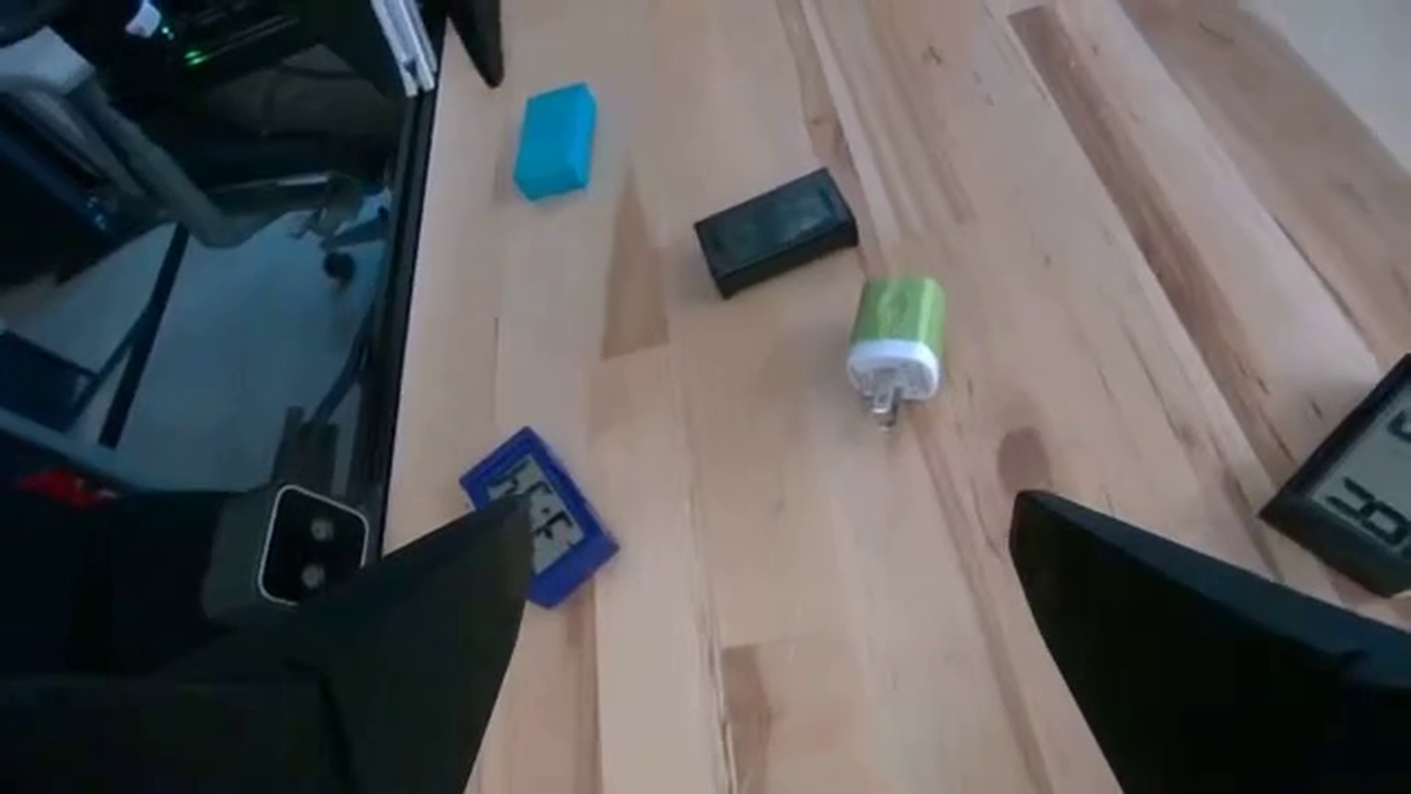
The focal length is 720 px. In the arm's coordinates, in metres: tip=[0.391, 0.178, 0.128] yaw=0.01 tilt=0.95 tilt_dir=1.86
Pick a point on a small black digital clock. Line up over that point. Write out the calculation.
Small black digital clock: pixel (1339, 508)
Going straight down, the gripper lands at: (909, 672)
Offset right in the picture ≈ 0.120 m
Offset up in the picture ≈ 0.035 m
Picture right, in the arm's axes = (cos(yaw), sin(yaw)) = (cos(0.01), sin(0.01)) = (1.000, 0.010)
Picture up, in the arm's axes = (-sin(yaw), cos(yaw)) = (-0.010, 1.000)
Move = offset right × picture right + offset up × picture up = 0.120 × (1.000, 0.010) + 0.035 × (-0.010, 1.000) = (0.120, 0.036) m
Goal = tip + move = (0.391, 0.178) + (0.120, 0.036) = (0.511, 0.214) m
Distance to move = √(0.120² + 0.036²) = 0.125 m
Lined up before the move (within 0.02 m)? 0.125 ≥ 0.02, so no
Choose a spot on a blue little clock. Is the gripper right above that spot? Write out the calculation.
Blue little clock: pixel (521, 470)
Going straight down, the gripper lands at: (909, 672)
Offset right in the picture ≈ -0.135 m
Offset up in the picture ≈ 0.077 m
Picture right, in the arm's axes = (cos(yaw), sin(yaw)) = (cos(0.01), sin(0.01)) = (1.000, 0.010)
Picture up, in the arm's axes = (-sin(yaw), cos(yaw)) = (-0.010, 1.000)
Move = offset right × picture right + offset up × picture up = -0.135 × (1.000, 0.010) + 0.077 × (-0.010, 1.000) = (-0.136, 0.076) m
Goal = tip + move = (0.391, 0.178) + (-0.136, 0.076) = (0.255, 0.254) m
Distance to move = √((-0.136)² + 0.076²) = 0.156 m
Lined up (within 0.02 m)? 0.156 ≥ 0.02, so no
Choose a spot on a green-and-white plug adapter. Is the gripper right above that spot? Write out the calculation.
Green-and-white plug adapter: pixel (894, 356)
Going straight down, the gripper lands at: (909, 672)
Offset right in the picture ≈ 0.011 m, ignoring height (the point only appears left of the landing spot because of the viewpoint)
Offset up in the picture ≈ 0.093 m
Picture right, in the arm's axes = (cos(yaw), sin(yaw)) = (cos(0.01), sin(0.01)) = (1.000, 0.010)
Picture up, in the arm's axes = (-sin(yaw), cos(yaw)) = (-0.010, 1.000)
Move = offset right × picture right + offset up × picture up = 0.011 × (1.000, 0.010) + 0.093 × (-0.010, 1.000) = (0.010, 0.093) m
Goal = tip + move = (0.391, 0.178) + (0.010, 0.093) = (0.401, 0.271) m
Distance to move = √(0.010² + 0.093²) = 0.094 m
Lined up (within 0.02 m)? 0.094 ≥ 0.02, so no
